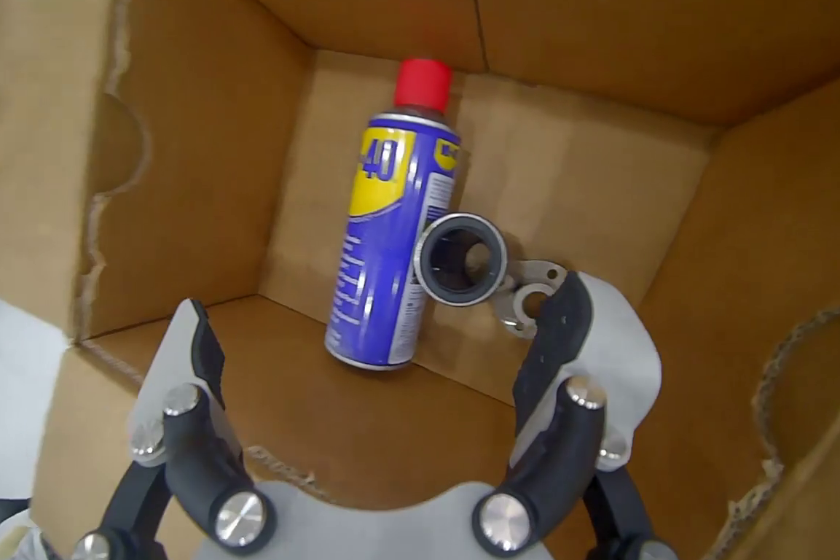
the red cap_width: 3.3cm.
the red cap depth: 20.7cm.
